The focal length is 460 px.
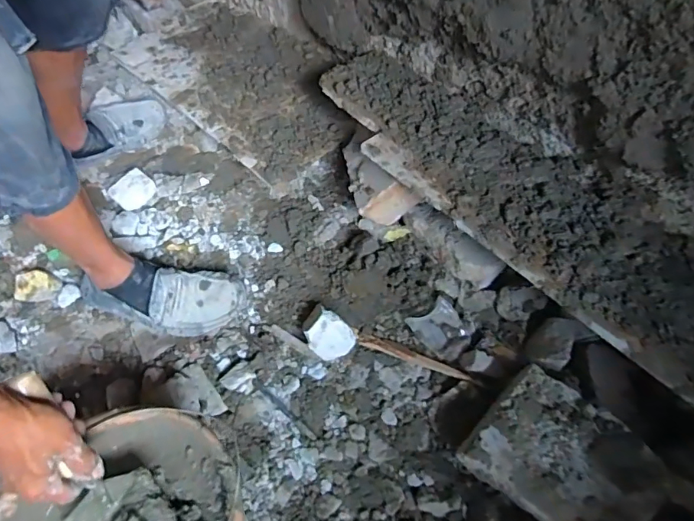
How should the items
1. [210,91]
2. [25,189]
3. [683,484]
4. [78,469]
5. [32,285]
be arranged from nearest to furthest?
[78,469], [25,189], [683,484], [32,285], [210,91]

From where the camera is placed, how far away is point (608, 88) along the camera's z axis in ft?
2.11

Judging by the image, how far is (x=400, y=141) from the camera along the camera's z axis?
2.438 ft

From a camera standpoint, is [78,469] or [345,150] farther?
[345,150]

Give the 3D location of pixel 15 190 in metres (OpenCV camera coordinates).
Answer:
(-0.380, -0.079, 0.478)

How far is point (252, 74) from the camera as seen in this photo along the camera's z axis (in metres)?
0.95

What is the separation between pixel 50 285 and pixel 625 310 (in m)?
0.87

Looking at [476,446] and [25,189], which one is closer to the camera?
[25,189]

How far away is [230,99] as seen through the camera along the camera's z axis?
913mm

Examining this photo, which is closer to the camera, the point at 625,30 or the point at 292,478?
the point at 625,30

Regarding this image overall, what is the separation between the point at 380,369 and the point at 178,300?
345 millimetres

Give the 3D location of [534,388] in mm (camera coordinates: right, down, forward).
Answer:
(256, 176, 692)

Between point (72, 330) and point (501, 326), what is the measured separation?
2.366ft

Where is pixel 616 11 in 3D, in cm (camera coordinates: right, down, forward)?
(32.0, -30.2, 58.6)

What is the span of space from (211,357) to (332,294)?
230 millimetres

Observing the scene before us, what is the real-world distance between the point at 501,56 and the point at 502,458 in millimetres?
565

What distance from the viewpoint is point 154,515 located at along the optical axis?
1.584 ft

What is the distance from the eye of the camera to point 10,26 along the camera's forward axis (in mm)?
376

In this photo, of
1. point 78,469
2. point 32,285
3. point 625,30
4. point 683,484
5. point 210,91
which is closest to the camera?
point 78,469

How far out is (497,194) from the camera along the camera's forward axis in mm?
718

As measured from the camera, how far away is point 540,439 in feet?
2.17

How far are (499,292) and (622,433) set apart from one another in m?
0.26

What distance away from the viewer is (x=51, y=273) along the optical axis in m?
0.76
